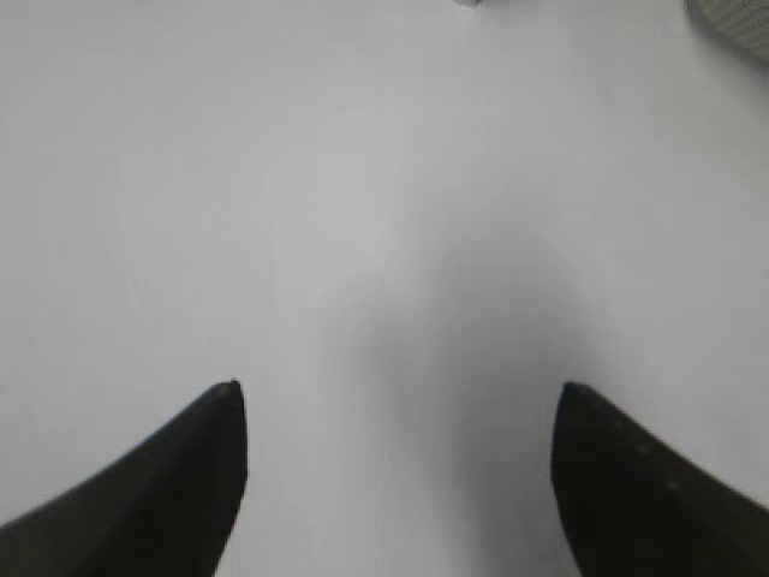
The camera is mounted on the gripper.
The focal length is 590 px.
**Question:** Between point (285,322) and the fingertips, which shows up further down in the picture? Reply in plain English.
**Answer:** In the picture, the fingertips appear further down.

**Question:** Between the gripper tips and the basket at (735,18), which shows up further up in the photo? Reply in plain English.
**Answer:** In the photo, the basket at (735,18) appears further up.

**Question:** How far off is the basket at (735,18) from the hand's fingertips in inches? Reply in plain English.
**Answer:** Looks like 10.1 inches.

